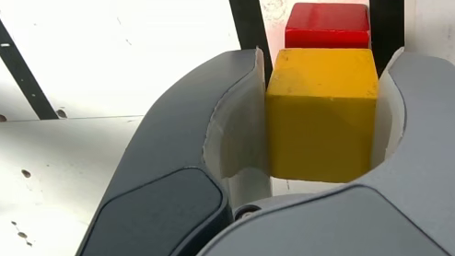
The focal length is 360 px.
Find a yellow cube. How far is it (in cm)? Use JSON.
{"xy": [322, 89], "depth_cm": 12.5}
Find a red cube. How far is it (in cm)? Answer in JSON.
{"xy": [318, 25], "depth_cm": 17.4}
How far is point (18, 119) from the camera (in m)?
0.304
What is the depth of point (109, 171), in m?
0.318
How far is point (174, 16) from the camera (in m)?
0.225
